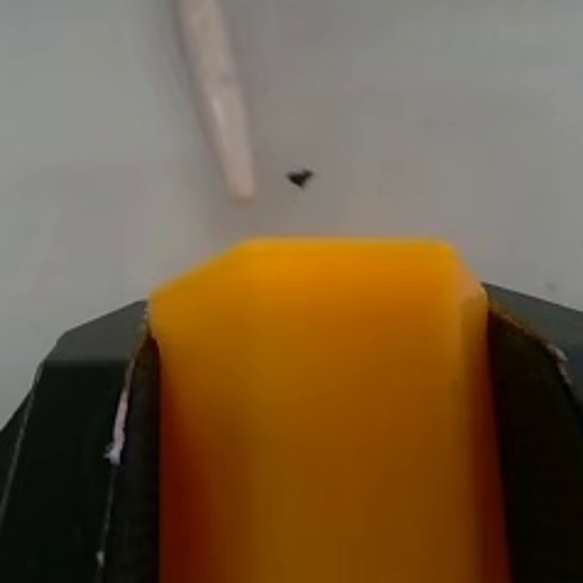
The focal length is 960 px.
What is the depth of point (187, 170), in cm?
10.5
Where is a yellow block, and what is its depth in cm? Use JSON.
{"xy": [324, 366], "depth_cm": 8.0}
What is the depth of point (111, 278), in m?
0.10
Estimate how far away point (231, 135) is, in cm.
10.5
